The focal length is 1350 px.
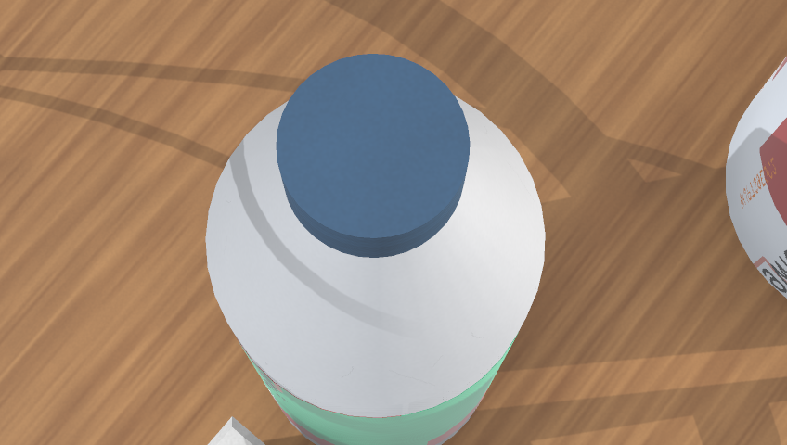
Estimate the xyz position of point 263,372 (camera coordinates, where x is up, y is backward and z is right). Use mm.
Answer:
(-31, -279, -27)

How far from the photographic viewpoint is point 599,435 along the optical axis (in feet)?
1.275

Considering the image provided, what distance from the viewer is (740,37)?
42.0 cm

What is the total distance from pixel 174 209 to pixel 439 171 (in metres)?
0.210

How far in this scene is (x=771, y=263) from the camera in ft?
1.259

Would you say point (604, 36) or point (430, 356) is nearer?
point (430, 356)

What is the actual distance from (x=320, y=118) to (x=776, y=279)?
0.218m

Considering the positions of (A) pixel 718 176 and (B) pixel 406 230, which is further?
(A) pixel 718 176

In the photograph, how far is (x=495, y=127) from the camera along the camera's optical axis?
0.269 meters

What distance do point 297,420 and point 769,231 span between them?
14.0cm

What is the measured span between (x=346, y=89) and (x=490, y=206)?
4.4 centimetres

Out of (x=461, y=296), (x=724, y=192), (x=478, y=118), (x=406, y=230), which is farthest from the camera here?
(x=724, y=192)

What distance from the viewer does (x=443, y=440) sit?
1.238ft

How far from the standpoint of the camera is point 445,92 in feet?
0.693

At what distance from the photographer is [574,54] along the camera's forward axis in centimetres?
41.8

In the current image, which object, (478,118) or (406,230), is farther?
(478,118)

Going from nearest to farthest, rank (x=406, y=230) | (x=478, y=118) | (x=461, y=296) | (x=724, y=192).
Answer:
(x=406, y=230), (x=461, y=296), (x=478, y=118), (x=724, y=192)

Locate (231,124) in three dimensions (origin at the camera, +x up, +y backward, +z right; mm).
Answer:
(30, -412, -49)

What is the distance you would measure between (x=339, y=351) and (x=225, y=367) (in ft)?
0.504

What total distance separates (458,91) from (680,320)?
0.316ft

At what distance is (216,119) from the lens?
0.412m

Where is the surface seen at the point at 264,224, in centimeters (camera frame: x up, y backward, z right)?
(0.0, -24.0, -2.3)

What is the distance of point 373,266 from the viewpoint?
22.7 centimetres
